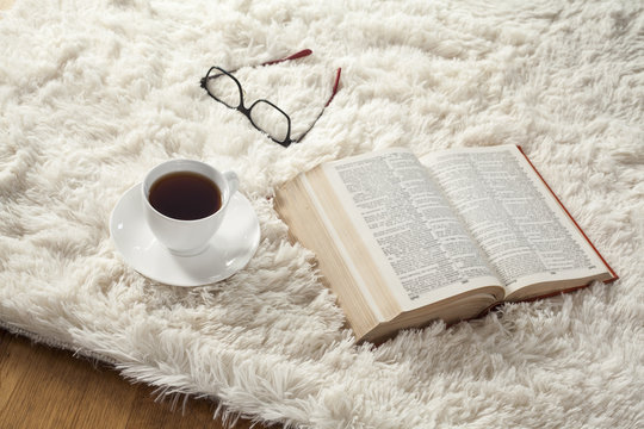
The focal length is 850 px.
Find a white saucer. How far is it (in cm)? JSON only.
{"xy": [185, 267], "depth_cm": 79.8}
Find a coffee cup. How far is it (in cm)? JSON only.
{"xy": [186, 203], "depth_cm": 79.0}
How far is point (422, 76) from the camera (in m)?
1.049
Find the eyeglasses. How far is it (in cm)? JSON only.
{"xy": [261, 106], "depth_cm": 98.1}
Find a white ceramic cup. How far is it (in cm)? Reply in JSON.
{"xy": [187, 229], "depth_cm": 75.8}
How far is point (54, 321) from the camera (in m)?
0.769
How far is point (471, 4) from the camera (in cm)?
116.3
